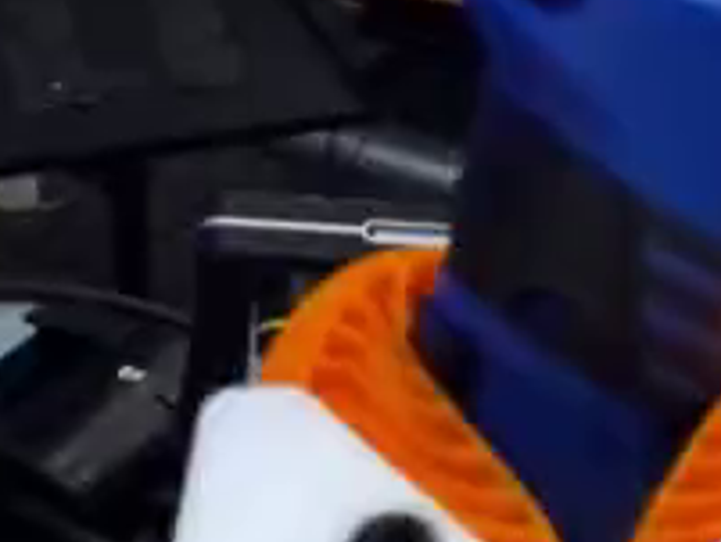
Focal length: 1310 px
Pixel (x=439, y=166) lies at roughly 1343 mm from the camera.
Between pixel (x=159, y=432) and pixel (x=665, y=91), the distance is 243 mm.
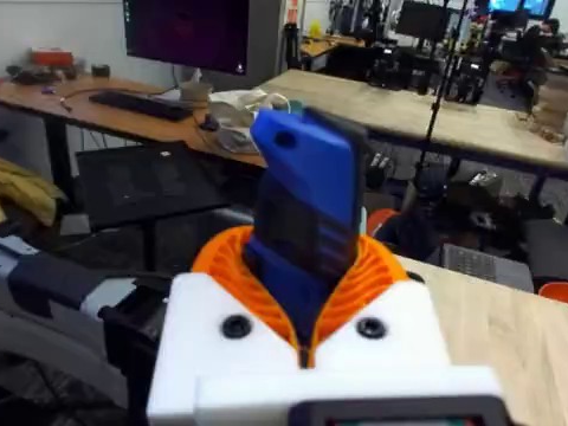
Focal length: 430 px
Pixel (x=232, y=178) lies at roughly 1501 mm from the camera.
Between pixel (x=160, y=78) and pixel (x=75, y=295), the distance is 2595 mm.
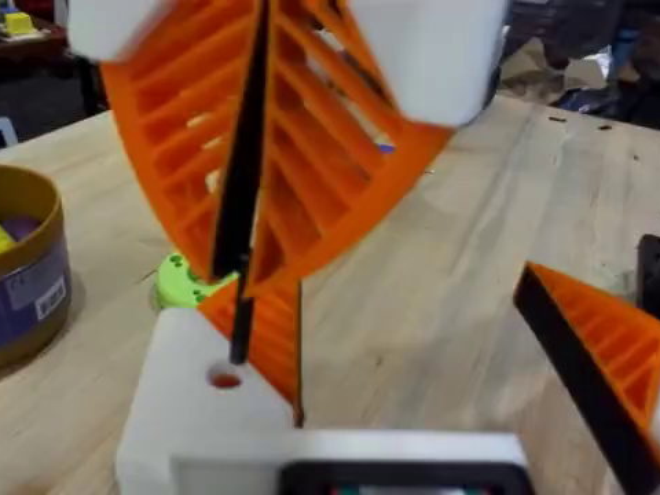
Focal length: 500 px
Pixel (x=69, y=164) lies at roughly 578 mm from the camera.
Between pixel (x=336, y=424) and pixel (x=642, y=33), the distance is 1985 mm.
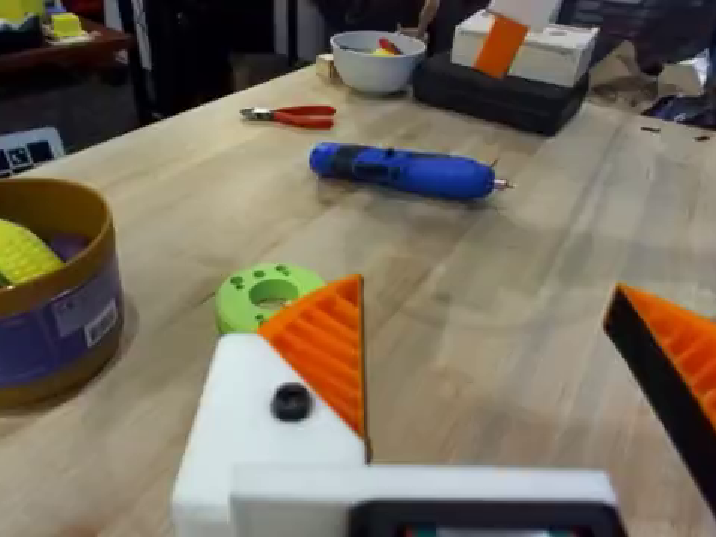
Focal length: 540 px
Pixel (x=70, y=476) lies at roughly 309 mm from the camera.
Between pixel (x=151, y=272) and pixel (x=297, y=130), the distance is 347 mm.
